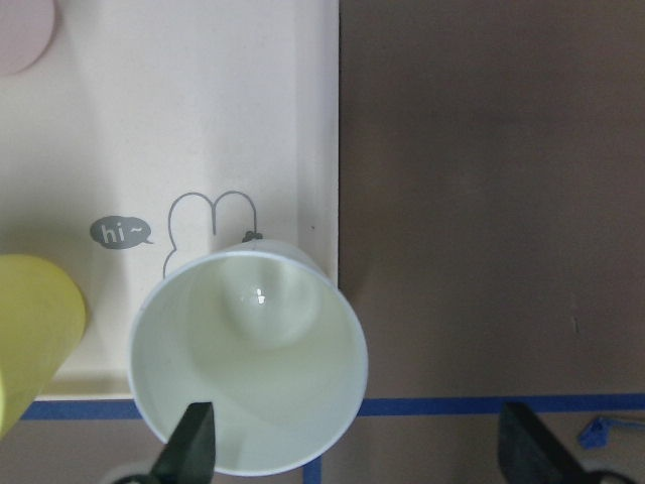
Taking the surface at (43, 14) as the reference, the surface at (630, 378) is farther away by 5.4 cm.
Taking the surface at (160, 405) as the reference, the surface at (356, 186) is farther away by 6.9 cm.
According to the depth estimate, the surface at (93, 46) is 20.7 cm from the camera.
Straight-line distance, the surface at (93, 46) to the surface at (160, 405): 15.8 cm.
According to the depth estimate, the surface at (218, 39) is 20.9 cm from the camera.
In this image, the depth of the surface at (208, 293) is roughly 22.9 cm.
